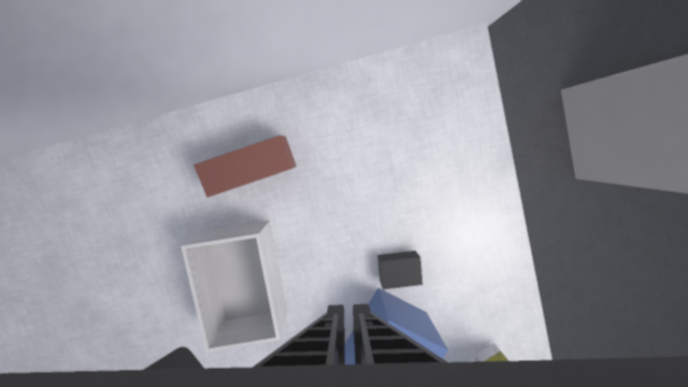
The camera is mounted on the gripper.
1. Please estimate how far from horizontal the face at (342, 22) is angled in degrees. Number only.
90
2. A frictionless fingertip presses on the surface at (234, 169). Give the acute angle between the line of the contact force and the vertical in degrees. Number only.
0
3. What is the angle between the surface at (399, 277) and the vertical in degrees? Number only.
90
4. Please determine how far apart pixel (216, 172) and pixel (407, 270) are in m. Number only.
0.245
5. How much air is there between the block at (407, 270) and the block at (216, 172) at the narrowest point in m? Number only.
0.150
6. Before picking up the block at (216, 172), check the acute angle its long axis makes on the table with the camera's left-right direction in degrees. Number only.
19
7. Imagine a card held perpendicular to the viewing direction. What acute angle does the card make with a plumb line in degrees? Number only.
81
